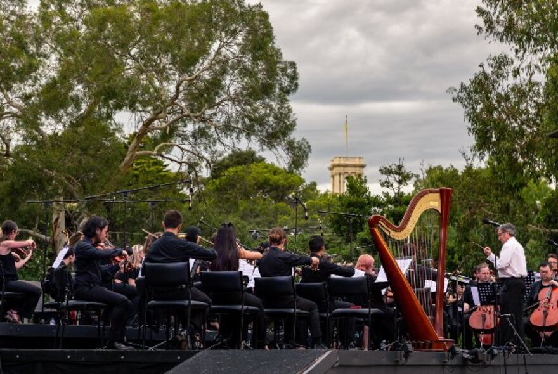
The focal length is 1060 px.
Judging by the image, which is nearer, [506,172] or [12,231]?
[12,231]

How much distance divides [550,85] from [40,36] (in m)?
20.7

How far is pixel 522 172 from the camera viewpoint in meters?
30.3

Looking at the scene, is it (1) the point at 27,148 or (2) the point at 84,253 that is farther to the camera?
(1) the point at 27,148

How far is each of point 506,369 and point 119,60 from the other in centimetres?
2926

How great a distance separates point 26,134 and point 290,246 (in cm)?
1023

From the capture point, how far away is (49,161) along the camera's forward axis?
120ft

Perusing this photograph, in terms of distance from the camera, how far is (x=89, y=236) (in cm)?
1173

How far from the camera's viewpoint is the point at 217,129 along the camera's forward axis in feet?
134

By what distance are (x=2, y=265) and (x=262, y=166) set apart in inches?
2633

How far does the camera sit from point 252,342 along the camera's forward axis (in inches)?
493

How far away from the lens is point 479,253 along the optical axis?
32.8 m

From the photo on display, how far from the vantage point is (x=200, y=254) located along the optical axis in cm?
1138

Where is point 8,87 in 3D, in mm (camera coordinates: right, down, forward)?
(-9823, -3627, 38625)

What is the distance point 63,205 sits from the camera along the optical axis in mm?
36875

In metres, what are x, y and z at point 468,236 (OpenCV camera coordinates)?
(5.61, 1.47, 31.42)

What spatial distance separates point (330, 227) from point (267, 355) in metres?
34.0

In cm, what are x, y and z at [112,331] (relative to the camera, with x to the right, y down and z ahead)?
(-181, 157, 1155)

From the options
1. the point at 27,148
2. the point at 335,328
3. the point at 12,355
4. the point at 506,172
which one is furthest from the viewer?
the point at 27,148

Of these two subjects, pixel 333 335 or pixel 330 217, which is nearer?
pixel 333 335

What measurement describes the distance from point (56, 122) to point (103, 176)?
2.94 metres

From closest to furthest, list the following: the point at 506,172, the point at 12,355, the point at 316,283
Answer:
the point at 12,355 → the point at 316,283 → the point at 506,172

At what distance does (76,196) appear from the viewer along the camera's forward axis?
37438 mm
